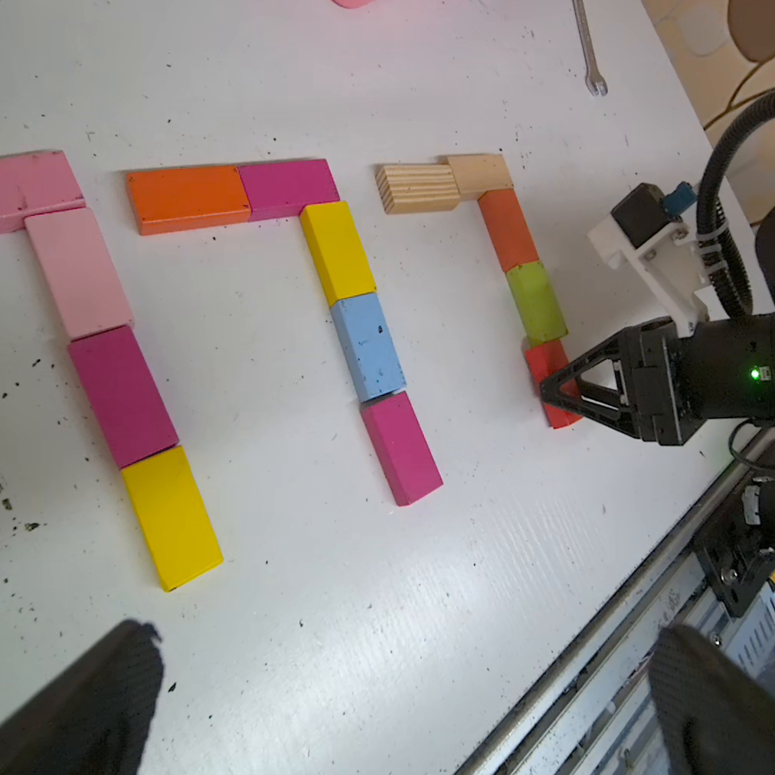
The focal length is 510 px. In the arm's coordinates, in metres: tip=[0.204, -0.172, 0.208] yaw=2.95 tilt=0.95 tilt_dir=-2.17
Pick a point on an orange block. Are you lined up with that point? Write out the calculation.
Orange block: at (508, 227)
Going straight down, the gripper lands at: (218, 600)
Gap right in the picture ≈ 0.184 m
Gap up in the picture ≈ 0.252 m
Picture right, in the arm's axes = (cos(yaw), sin(yaw)) = (cos(2.95), sin(2.95)) = (-0.982, 0.190)
Picture up, in the arm's axes = (-sin(yaw), cos(yaw)) = (-0.190, -0.982)
Move = gap right × picture right + gap up × picture up = 0.184 × (-0.982, 0.190) + 0.252 × (-0.190, -0.982) = (-0.229, -0.213) m
New position = tip + move = (0.204, -0.172) + (-0.229, -0.213) = (-0.025, -0.385) m
Distance to move = √((-0.229)² + (-0.213)²) = 0.313 m
Lined up (within 0.02 m)? 0.313 ≥ 0.02, so no
